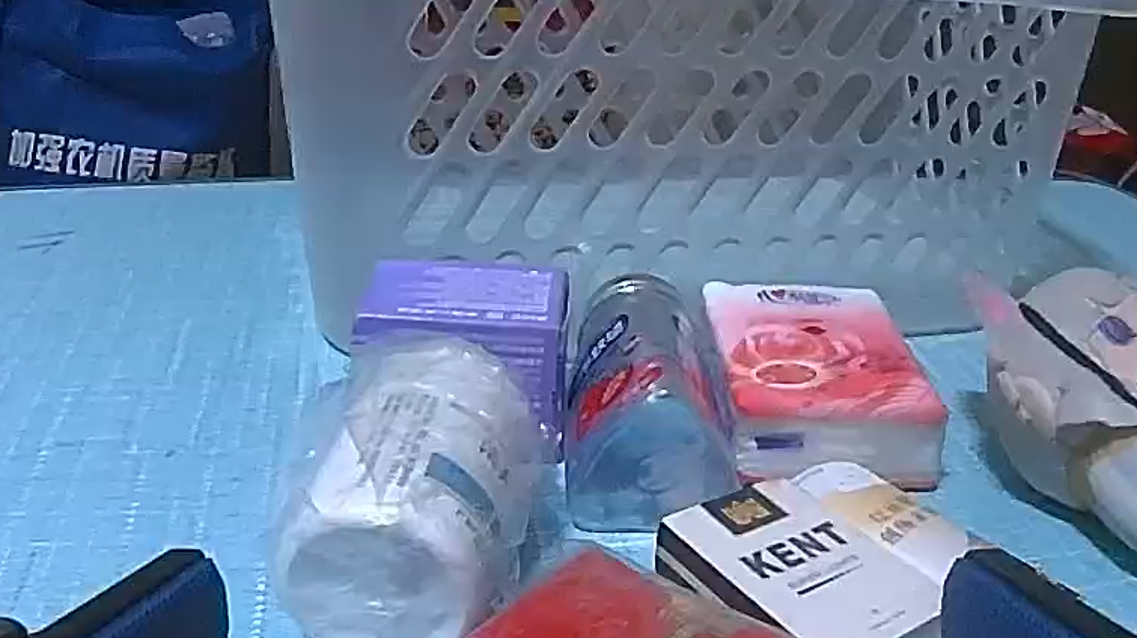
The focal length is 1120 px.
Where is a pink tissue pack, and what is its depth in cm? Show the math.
Pixel: (823, 382)
Edge pixels: (726, 378), (939, 394)
Size in pixels = √((939 - 726)² + (394 - 378)²) = 214 px
Real size ≈ 5.5 cm
Distance = focal length · real size / size in pixels = 1120 · 5.5 / 214 = 28.8 cm
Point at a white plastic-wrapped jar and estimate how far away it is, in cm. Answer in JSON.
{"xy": [405, 494], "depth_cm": 19.8}
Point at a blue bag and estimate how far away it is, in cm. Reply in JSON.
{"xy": [115, 86], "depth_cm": 82.1}
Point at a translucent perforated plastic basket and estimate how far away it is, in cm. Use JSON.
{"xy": [672, 82], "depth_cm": 29.4}
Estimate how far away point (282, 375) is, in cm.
31.9
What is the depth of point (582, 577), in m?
0.204
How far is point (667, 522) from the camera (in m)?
0.234
